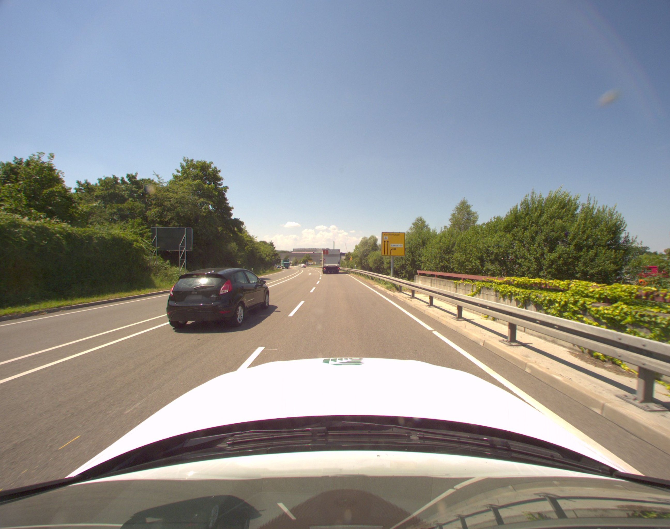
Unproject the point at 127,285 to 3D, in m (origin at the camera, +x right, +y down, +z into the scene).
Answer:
(-11.82, 1.23, 13.99)

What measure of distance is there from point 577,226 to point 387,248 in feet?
38.6

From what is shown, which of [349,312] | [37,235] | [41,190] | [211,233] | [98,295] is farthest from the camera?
[211,233]

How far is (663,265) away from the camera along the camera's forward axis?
11.0 meters

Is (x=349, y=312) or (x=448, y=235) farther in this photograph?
(x=448, y=235)

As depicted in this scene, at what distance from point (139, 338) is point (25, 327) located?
4240 millimetres

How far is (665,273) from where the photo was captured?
11531mm

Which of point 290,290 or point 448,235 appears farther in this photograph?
point 448,235

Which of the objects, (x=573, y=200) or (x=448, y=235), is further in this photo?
(x=448, y=235)

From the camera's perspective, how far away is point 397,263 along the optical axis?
37450mm

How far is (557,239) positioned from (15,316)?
2349 cm

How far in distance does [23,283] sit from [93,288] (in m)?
2.23

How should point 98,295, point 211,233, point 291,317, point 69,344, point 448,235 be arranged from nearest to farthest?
point 69,344, point 291,317, point 98,295, point 211,233, point 448,235

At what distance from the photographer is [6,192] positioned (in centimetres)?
1228

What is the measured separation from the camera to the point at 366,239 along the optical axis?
229 feet

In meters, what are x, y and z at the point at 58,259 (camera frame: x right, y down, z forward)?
(-12.36, -0.17, 11.00)

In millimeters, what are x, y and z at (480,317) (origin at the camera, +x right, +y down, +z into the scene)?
(3916, 1492, 6983)

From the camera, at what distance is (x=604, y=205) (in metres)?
14.9

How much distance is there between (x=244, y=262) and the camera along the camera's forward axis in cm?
4214

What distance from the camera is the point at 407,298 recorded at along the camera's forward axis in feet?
34.3

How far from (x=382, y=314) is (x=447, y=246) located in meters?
22.0

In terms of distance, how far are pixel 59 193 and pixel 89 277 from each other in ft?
19.0

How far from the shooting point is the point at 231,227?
27275 mm
